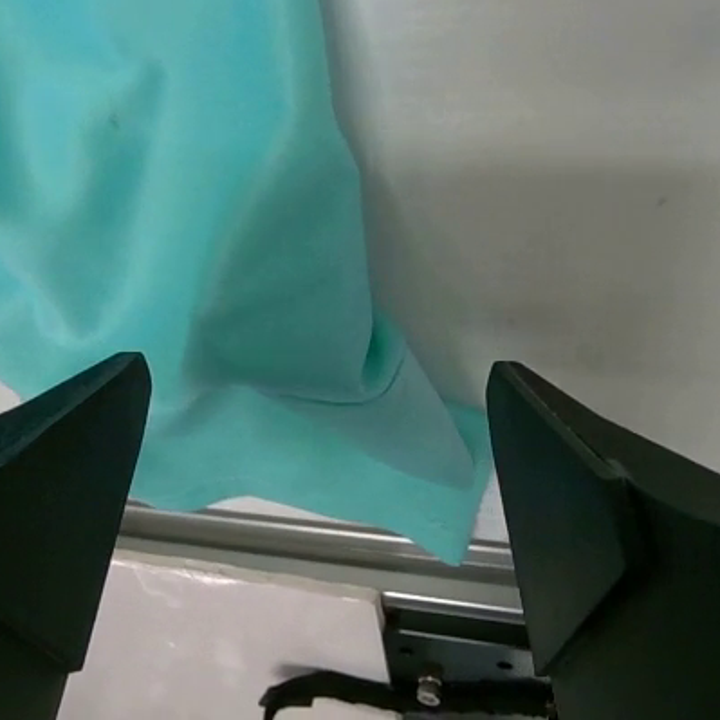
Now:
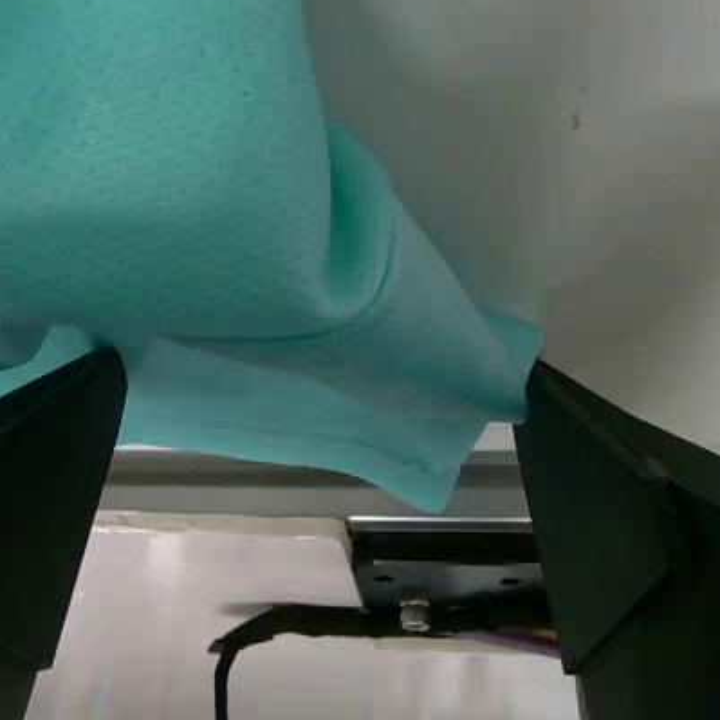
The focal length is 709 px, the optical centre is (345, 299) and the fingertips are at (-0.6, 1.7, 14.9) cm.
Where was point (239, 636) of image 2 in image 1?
[283, 691]
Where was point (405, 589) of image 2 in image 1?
[423, 665]
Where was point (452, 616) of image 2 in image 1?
[459, 696]
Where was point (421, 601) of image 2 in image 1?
[435, 679]
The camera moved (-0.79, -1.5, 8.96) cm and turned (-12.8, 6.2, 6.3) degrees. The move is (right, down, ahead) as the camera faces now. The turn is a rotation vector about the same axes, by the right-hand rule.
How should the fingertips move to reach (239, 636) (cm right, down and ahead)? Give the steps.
Match in image 1: (283, 691)
Lens distortion: small
Without the rotation = (283, 691) rotated by (12.8, -6.2, -6.3) degrees = (246, 515)
Disparity in y = 515 - 636 = -121 px
Pixels from centre = 515 - 299 = 216 px
Depth = (focal length × move down - pixels from centre × move ahead) / disparity = (709 × (-1.5) - 216 × 8.96) / (-121) = (-1063.5 - 1935.36) / (-121) = -2998.86 / (-121) = 24.8 cm
Right of the camera = (x - centre x) × depth / focal length = (239 - 345) × 24.8 / 709 = -3.7 cm
Down from the camera = (y - centre y) × depth / focal length = (636 - 299) × 24.8 / 709 = 11.8 cm
From the fingertips = (right, down, depth) - fingertips = (-3.7, 11.8, 24.8) - (-0.6, 1.7, 14.9) = (-3.1, 10.1, 9.9) cm
Between the fingers? no
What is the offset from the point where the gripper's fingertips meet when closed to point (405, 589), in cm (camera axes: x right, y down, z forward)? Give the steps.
Match in image 1: (423, 665)
Lens distortion: small
Without the rotation = (423, 665) rotated by (12.8, -6.2, -6.3) degrees = (371, 475)
Disparity in y = 475 - 589 = -114 px
Pixels from centre = 475 - 299 = 176 px
Depth = (focal length × move down - pixels from centre × move ahead) / disparity = (709 × (-1.5) - 176 × 8.96) / (-114) = (-1063.5 - 1576.96) / (-114) = -2640.46 / (-114) = 23.2 cm
Right of the camera = (x - centre x) × depth / focal length = (405 - 345) × 23.2 / 709 = 2.0 cm
Down from the camera = (y - centre y) × depth / focal length = (589 - 299) × 23.2 / 709 = 9.5 cm
From the fingertips = (right, down, depth) - fingertips = (2.0, 9.5, 23.2) - (-0.6, 1.7, 14.9) = (2.6, 7.8, 8.3) cm
Between the fingers? no
